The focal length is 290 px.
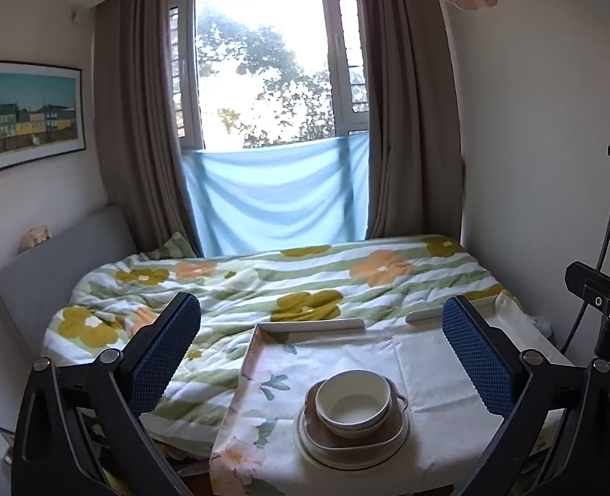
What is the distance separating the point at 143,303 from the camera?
113.7cm

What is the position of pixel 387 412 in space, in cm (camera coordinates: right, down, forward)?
(11.8, 25.0, 36.7)

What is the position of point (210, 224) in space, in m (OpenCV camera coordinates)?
(-0.643, -0.151, 1.871)

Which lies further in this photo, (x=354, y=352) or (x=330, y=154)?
(x=330, y=154)

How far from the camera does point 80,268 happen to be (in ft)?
3.753

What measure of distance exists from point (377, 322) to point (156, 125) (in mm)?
1636

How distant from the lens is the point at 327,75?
1.570 m

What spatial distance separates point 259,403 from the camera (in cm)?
52.8

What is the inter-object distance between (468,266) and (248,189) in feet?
4.458

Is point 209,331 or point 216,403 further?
point 209,331

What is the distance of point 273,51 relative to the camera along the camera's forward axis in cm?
152.6

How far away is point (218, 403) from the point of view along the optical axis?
29.33 inches

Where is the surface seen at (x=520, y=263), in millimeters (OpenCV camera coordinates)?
(921, 95, 984)

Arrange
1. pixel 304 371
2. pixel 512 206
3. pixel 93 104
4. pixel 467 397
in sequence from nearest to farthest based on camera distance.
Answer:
pixel 467 397 < pixel 304 371 < pixel 512 206 < pixel 93 104

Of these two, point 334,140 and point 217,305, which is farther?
point 334,140

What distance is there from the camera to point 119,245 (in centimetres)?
153.0

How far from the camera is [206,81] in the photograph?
1591 mm

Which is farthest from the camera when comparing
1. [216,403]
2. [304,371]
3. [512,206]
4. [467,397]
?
[512,206]

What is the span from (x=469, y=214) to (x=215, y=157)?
1598 mm

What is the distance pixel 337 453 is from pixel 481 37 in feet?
5.326

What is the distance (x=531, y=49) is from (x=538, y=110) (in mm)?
248

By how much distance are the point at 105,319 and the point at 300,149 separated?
1429 millimetres

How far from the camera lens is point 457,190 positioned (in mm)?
1498
